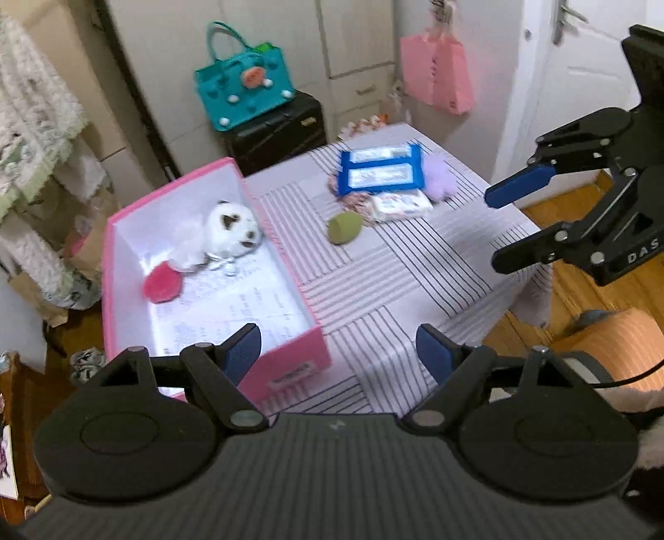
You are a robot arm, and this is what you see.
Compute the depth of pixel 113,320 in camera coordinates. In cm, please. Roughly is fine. 27 cm
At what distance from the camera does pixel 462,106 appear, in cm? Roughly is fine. 92 cm
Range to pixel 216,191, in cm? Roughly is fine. 42 cm
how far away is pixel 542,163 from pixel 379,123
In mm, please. 1273 mm
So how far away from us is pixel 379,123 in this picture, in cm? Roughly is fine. 133 cm
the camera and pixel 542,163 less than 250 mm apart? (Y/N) Y
